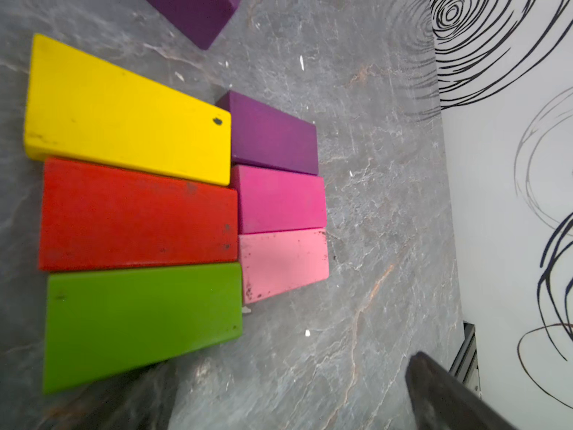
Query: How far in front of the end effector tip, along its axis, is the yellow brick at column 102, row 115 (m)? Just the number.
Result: 0.02
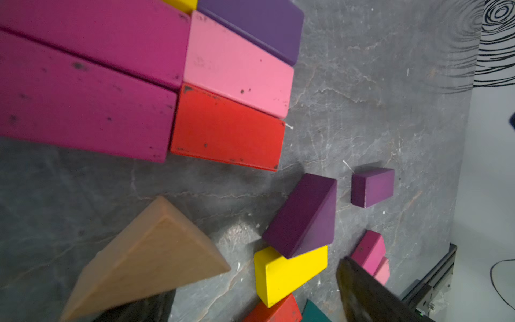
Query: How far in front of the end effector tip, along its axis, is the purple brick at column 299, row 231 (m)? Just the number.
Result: 0.02
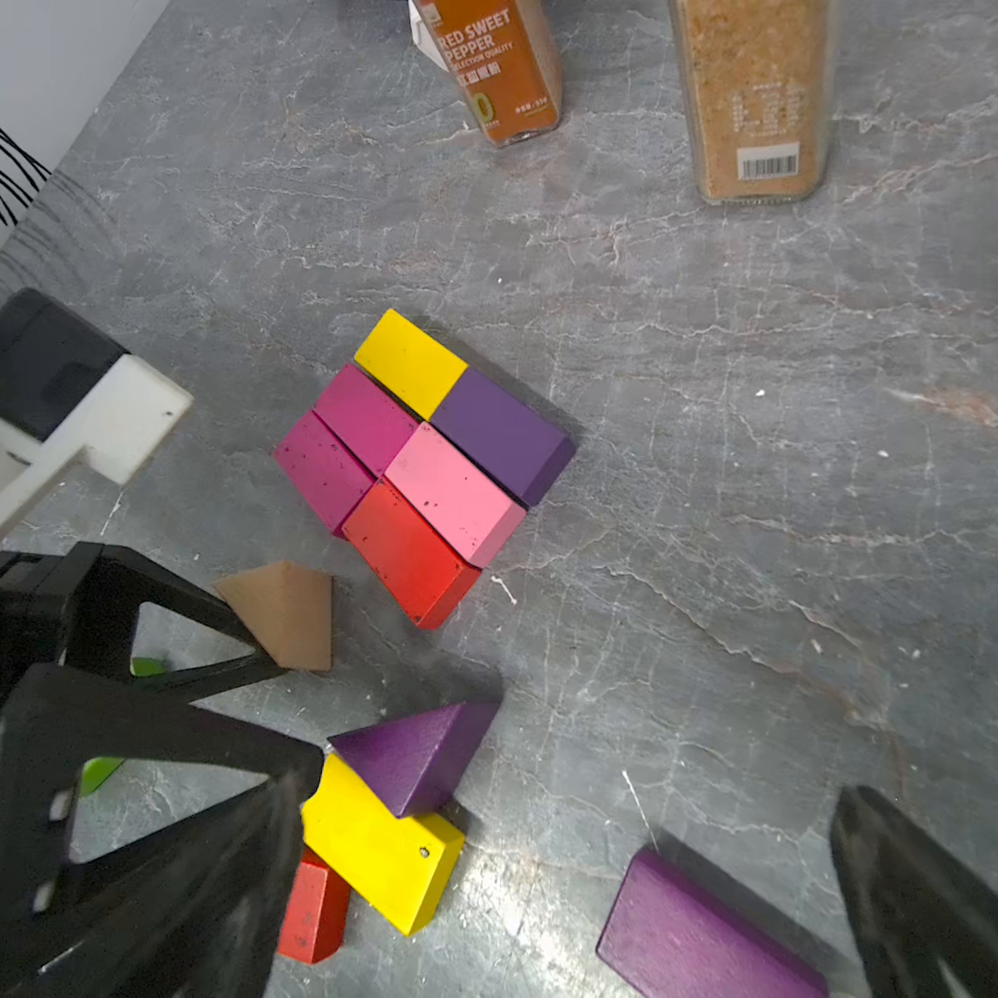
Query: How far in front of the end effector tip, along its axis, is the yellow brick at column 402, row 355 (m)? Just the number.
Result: 0.20
